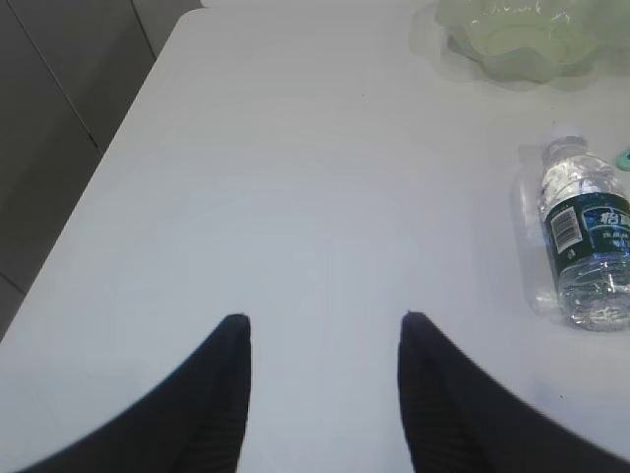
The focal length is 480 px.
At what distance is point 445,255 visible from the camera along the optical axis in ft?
1.32

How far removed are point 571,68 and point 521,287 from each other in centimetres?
28.6

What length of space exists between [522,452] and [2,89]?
1016mm

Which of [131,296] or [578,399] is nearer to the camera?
[578,399]

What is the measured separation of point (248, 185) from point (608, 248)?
0.992 feet

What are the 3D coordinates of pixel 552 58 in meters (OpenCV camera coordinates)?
(0.268, -0.183, 0.552)

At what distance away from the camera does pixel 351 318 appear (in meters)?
0.37

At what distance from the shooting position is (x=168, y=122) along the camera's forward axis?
0.54 metres

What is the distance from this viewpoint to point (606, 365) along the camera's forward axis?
1.102 ft

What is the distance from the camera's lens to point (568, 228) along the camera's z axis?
0.35m

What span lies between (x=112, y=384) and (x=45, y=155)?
78.3 cm

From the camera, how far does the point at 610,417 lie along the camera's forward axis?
0.32 metres

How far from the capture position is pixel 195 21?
2.207 feet

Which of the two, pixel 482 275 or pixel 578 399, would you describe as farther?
pixel 482 275

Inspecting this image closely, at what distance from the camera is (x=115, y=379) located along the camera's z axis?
35.7 cm

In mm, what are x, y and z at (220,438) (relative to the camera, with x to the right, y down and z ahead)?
(-18, 40, 91)

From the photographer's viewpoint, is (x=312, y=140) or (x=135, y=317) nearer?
(x=135, y=317)
